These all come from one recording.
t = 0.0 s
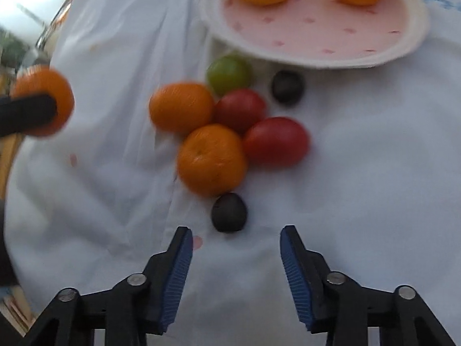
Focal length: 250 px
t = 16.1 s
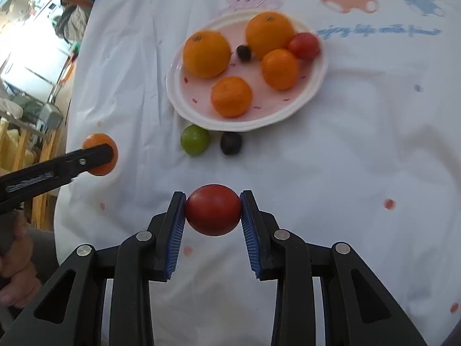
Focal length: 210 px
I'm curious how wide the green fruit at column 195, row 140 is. About 1.3 inches, judging by the image.
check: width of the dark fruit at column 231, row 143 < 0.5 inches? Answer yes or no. No
